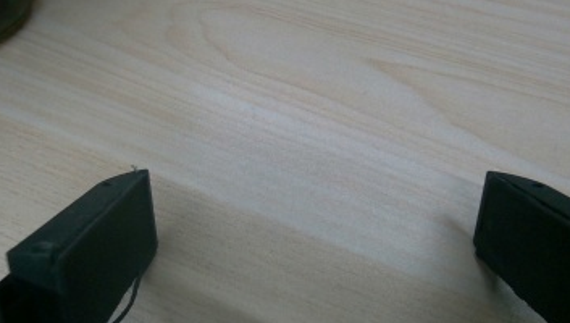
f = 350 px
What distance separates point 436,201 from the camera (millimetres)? 106 millimetres
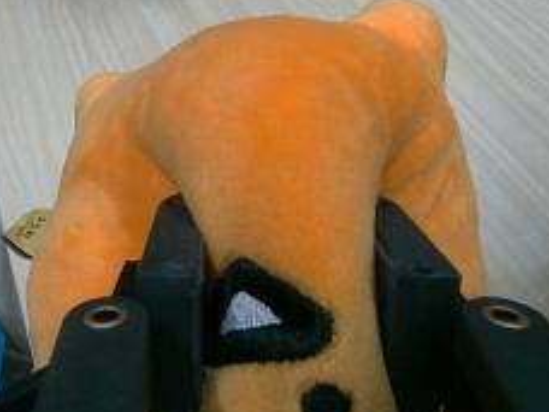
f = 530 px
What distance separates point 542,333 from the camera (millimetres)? 69 millimetres
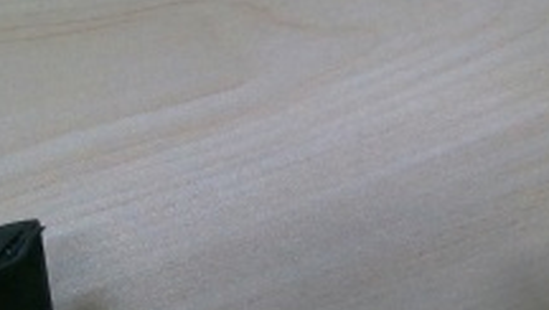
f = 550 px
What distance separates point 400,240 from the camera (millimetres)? 106 millimetres
